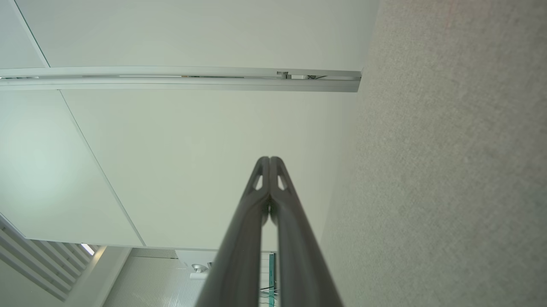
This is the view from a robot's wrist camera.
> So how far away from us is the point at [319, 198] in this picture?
96.4 cm
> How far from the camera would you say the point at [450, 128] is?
16.0 cm
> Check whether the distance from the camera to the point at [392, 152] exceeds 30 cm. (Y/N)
N
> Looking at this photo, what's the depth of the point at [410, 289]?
20.2 cm
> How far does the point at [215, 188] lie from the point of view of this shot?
93.0 cm
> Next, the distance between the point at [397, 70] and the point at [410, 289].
23.5 cm
